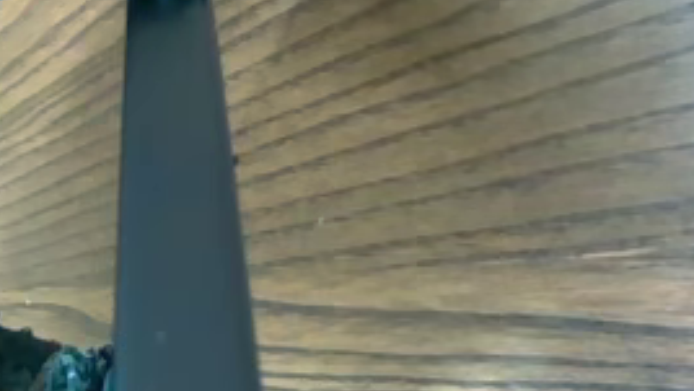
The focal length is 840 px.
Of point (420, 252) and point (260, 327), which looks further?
point (260, 327)

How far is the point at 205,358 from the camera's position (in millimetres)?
66

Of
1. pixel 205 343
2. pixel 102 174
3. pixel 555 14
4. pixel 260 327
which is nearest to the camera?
pixel 205 343

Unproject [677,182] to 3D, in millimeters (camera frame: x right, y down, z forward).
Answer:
(58, -3, 167)

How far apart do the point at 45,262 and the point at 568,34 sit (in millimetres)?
193

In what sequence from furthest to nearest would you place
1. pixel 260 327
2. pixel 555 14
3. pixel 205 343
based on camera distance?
pixel 260 327 → pixel 555 14 → pixel 205 343

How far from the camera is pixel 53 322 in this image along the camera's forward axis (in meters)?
0.283

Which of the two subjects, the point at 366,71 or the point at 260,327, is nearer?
the point at 366,71

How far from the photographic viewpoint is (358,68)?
0.207m

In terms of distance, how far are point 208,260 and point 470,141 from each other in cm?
12.5

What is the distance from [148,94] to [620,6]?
11.6 centimetres

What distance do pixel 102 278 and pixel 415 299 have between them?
0.114 metres

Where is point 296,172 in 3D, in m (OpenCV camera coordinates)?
(-0.013, -0.006, 0.219)

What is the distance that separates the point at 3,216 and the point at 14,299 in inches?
1.24

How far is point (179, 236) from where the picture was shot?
74mm

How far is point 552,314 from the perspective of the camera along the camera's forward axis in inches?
7.12

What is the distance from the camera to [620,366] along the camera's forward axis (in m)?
0.174

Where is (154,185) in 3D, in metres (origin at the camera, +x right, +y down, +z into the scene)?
(-0.018, -0.001, 0.077)

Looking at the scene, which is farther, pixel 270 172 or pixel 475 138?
pixel 270 172

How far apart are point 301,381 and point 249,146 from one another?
62mm

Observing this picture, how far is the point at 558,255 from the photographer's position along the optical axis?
0.180 metres

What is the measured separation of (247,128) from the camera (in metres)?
0.229

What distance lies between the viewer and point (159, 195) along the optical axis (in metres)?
0.076
